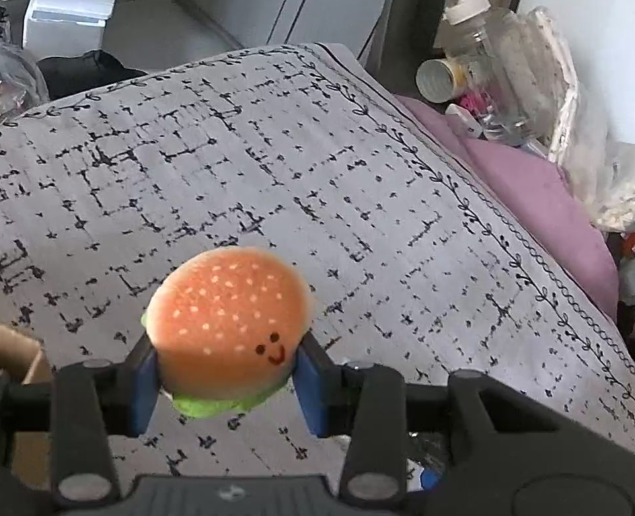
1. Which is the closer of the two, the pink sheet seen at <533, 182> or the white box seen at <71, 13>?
It's the pink sheet.
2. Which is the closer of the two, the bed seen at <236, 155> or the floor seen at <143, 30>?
It's the bed.
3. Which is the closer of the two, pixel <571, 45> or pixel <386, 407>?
It's pixel <386, 407>.
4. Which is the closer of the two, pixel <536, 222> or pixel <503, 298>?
It's pixel <503, 298>.
